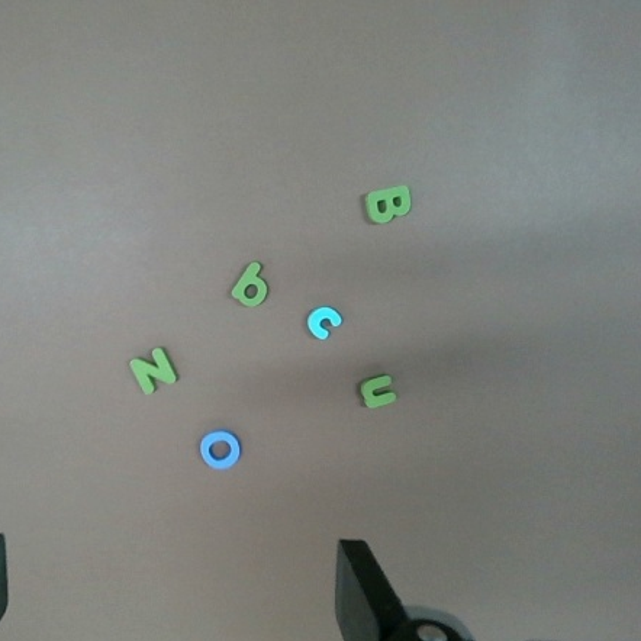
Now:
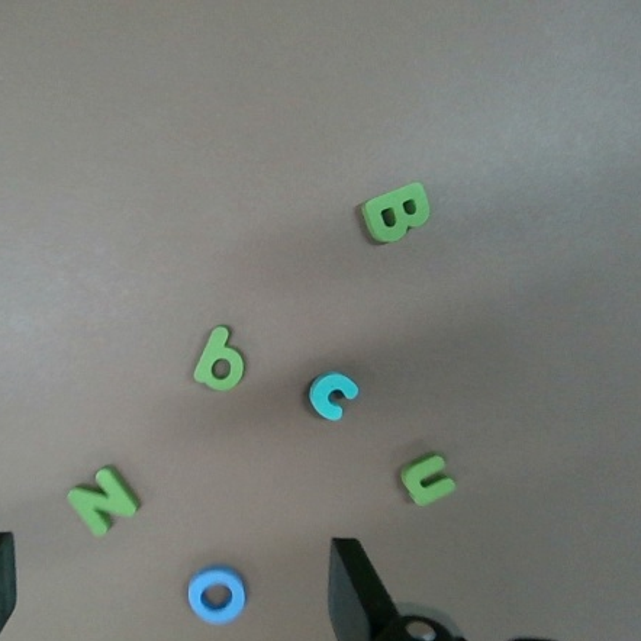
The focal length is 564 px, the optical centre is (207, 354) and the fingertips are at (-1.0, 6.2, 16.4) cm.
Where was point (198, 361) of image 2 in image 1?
[235, 284]
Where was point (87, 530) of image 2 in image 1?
[140, 389]
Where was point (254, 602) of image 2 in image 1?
[245, 458]
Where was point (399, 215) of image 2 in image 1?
[389, 206]
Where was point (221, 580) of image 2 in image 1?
[225, 439]
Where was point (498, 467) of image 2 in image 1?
[428, 392]
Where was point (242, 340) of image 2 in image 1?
[268, 273]
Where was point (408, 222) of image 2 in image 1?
[394, 212]
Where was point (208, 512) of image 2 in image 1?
[224, 389]
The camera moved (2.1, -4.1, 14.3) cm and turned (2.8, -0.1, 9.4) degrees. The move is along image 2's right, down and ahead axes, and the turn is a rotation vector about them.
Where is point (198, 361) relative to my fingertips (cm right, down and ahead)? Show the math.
In image 1: (235, 284)
Lens distortion: small
With the camera's turn undone = (235, 284) rotated by (-2.8, 0.1, -9.4) degrees = (226, 308)
Parallax in y = 308 - 361 = -53 px
Pixels from centre = 308 - 354 = -46 px
Depth = (focal length × move down - pixels from centre × move ahead) / parallax = (564 × (-4.1) - (-46) × 14.3) / (-53) = (-2312.4 - (-657.8)) / (-53) = -1654.6 / (-53) = 31.2 cm
Right of the camera = (x - centre x) × depth / focal length = (198 - 207) × 31.2 / 564 = -0.5 cm
Down from the camera = (y - centre y) × depth / focal length = (361 - 354) × 31.2 / 564 = 0.4 cm
Offset = (right, down, depth) - fingertips = (-0.5, 0.4, 31.2) - (-1.0, 6.2, 16.4) = (0.5, -5.8, 14.8) cm
Between the fingers? no
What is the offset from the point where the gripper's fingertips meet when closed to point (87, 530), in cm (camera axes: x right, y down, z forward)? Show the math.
In image 1: (140, 389)
Lens distortion: small
With the camera's turn undone = (140, 389) rotated by (-2.8, 0.1, -9.4) degrees = (150, 427)
Parallax in y = 427 - 530 = -103 px
Pixels from centre = 427 - 354 = 73 px
Depth = (focal length × move down - pixels from centre × move ahead) / parallax = (564 × (-4.1) - 73 × 14.3) / (-103) = (-2312.4 - 1043.9) / (-103) = -3356.3 / (-103) = 32.6 cm
Right of the camera = (x - centre x) × depth / focal length = (87 - 207) × 32.6 / 564 = -6.9 cm
Down from the camera = (y - centre y) × depth / focal length = (530 - 354) × 32.6 / 564 = 10.2 cm
Offset = (right, down, depth) - fingertips = (-6.9, 10.2, 32.6) - (-1.0, 6.2, 16.4) = (-5.9, 4.0, 16.2) cm
Between the fingers? no
